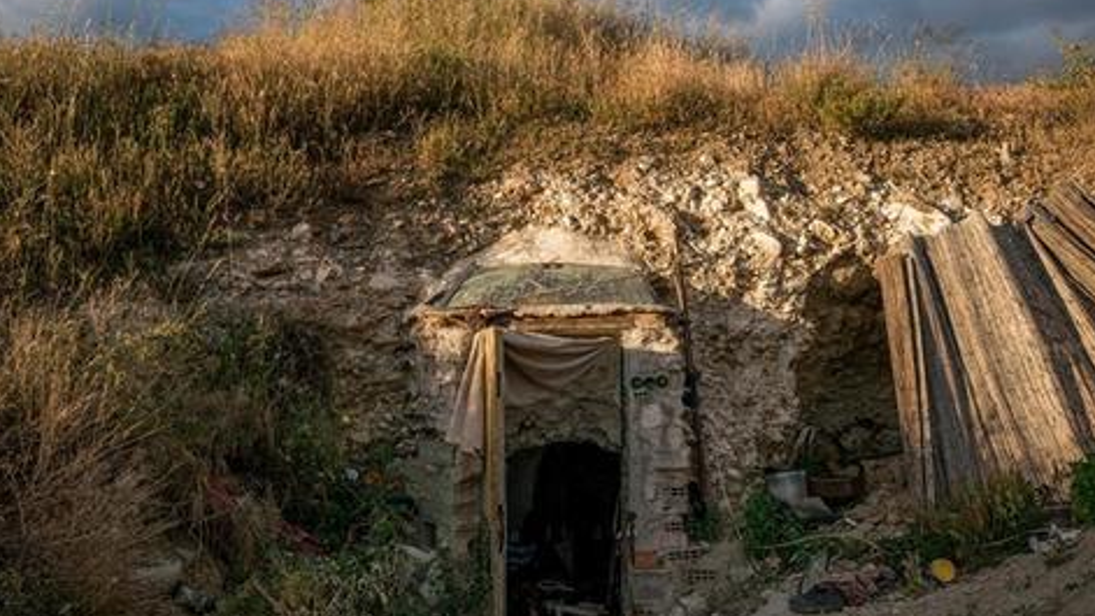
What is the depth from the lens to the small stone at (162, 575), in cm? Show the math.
Edges: (134, 578), (184, 569)
Actual size across the line of sight ≈ 27.6 cm
Apparent size = √((184 - 134)² + (578 - 569)²) = 51 px
Focal length ≈ 1120 px
Depth = focal length × actual size / apparent size = 1120 × 27.6 / 51 = 606.1 cm
